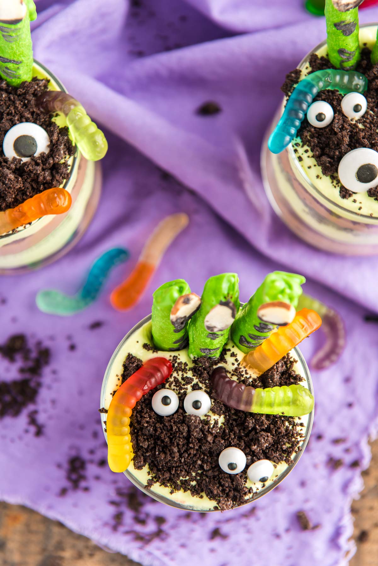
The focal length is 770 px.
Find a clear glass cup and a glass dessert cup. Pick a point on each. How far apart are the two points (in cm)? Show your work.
Clear glass cup: pixel (166, 500), depth ≈ 31.0 cm
Glass dessert cup: pixel (141, 474), depth ≈ 30.9 cm
Offset in the image plane ≈ 1.4 cm
Depth offset = 31.0 - 30.9 = 0.1 cm
Distance = √(offset in the image plane² + depth offset²) = √(1.4² + 0.1²) = 1.4 cm
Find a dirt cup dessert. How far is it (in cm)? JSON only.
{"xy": [211, 393], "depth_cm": 30.8}
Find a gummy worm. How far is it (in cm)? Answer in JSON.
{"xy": [126, 407], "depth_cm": 29.1}
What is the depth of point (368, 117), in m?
0.319
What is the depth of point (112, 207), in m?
0.389
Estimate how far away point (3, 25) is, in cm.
28.6
